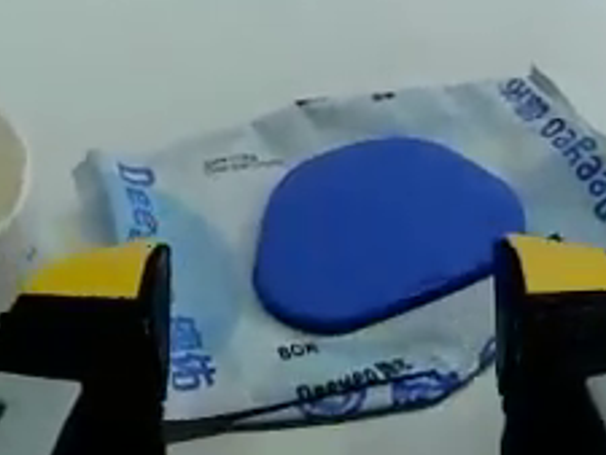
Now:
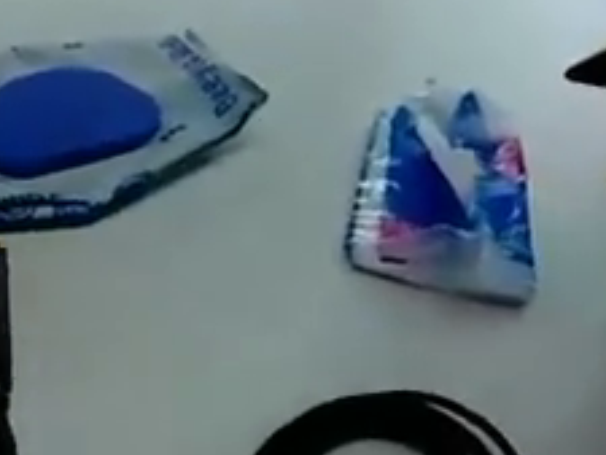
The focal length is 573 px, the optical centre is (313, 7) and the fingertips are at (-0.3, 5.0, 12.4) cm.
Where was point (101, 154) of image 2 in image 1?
[449, 288]
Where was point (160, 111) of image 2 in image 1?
[522, 211]
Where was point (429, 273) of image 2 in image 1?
out of view
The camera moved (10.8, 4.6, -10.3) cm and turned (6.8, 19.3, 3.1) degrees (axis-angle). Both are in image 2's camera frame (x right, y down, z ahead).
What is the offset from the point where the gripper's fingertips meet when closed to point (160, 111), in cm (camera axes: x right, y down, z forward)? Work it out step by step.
Match in image 1: (522, 211)
Lens distortion: too large to triangulate
Depth by eye ≈ 32.5 cm
Right of the camera ≈ -9.1 cm
Down from the camera ≈ 6.1 cm
Offset = (right, down, depth) − fingertips = (-9.1, 6.1, 32.5) − (-0.3, 5.0, 12.4) = (-8.8, 1.1, 20.1) cm
If I closed now, would that point be between the fingertips? no
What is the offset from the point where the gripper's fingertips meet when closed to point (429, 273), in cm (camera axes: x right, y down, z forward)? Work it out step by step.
Match in image 1: out of view, so can't triangulate
Depth by eye ≈ 26.1 cm
Right of the camera ≈ 5.8 cm
Down from the camera ≈ 13.3 cm
Offset = (right, down, depth) − fingertips = (5.8, 13.3, 26.1) − (-0.3, 5.0, 12.4) = (6.1, 8.3, 13.7) cm
If I closed now, would that point be between the fingertips? no
